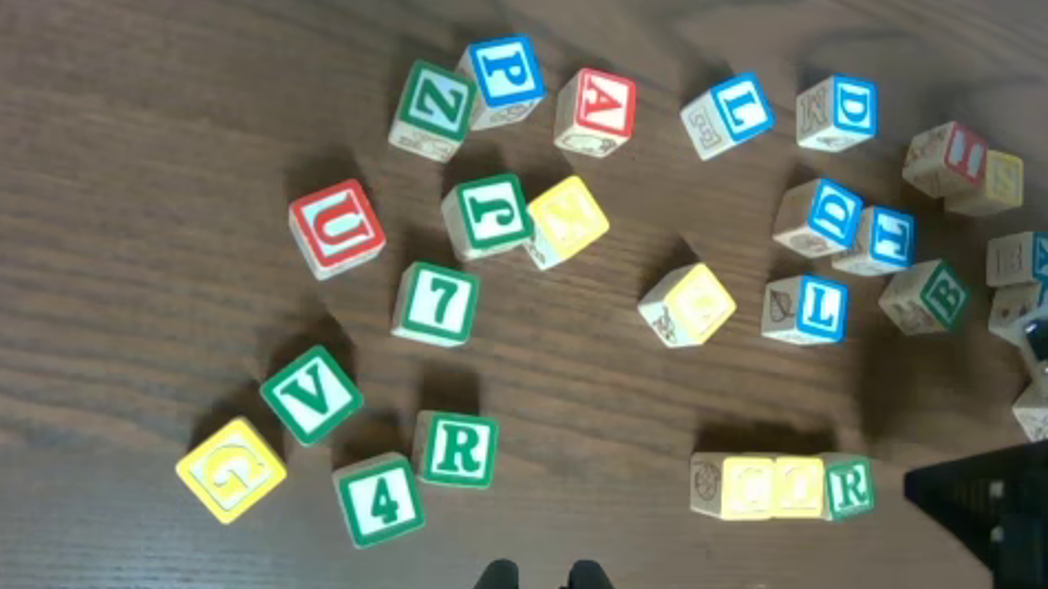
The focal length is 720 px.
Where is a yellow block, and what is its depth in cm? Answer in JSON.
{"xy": [232, 468], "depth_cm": 27.5}
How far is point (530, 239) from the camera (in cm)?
33.3
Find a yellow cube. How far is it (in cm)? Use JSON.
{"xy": [570, 223], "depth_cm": 32.8}
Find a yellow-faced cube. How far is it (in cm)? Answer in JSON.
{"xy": [689, 303], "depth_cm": 34.7}
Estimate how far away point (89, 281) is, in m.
0.290
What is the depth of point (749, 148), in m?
0.401
